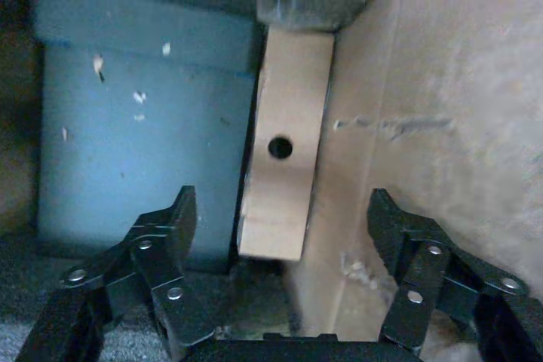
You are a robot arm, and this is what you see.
[INFO] the single cardboard box physical width: 5 cm
[INFO] longest extent of the single cardboard box: 18 cm
[INFO] depth reading for the single cardboard box: 26 cm
